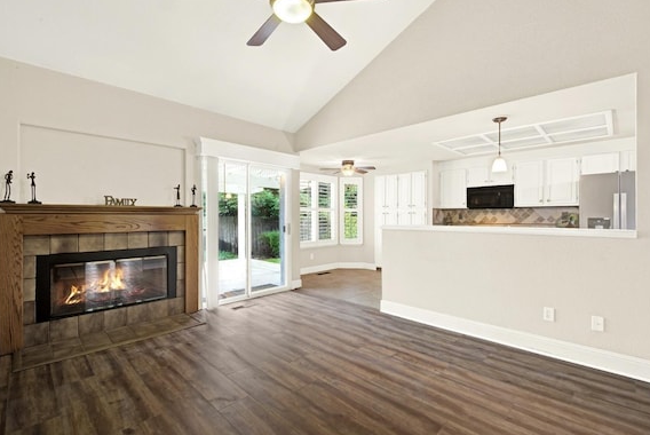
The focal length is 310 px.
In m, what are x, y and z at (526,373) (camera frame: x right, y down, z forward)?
(1.77, 1.38, 2.73)

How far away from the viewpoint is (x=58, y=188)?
3387 millimetres

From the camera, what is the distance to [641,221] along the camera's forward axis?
2677 millimetres

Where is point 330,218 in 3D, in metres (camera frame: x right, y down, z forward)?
(0.13, 0.02, 8.11)

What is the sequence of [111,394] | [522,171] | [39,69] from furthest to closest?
[522,171], [39,69], [111,394]

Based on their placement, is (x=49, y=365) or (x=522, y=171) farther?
(x=522, y=171)

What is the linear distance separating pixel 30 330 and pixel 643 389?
5.66 m

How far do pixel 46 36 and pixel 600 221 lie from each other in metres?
7.02

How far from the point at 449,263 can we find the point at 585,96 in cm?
219

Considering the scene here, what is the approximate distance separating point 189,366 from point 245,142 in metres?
3.49

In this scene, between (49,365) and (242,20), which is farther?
(242,20)

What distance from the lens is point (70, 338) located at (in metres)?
3.36

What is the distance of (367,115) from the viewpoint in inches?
181

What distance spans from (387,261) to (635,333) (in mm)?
2542

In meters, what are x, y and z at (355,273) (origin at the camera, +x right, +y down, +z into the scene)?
(0.74, 1.37, 7.59)

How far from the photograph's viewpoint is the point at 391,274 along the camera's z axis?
442cm

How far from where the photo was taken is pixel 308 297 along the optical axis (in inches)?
207

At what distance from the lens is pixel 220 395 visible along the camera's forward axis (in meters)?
2.34

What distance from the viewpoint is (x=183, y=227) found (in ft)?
14.0

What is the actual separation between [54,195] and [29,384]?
6.37 ft

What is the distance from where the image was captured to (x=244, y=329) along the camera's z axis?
3.74 metres

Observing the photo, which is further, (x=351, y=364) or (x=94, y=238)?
(x=94, y=238)

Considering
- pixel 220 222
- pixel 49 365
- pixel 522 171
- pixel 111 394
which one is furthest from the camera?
pixel 522 171
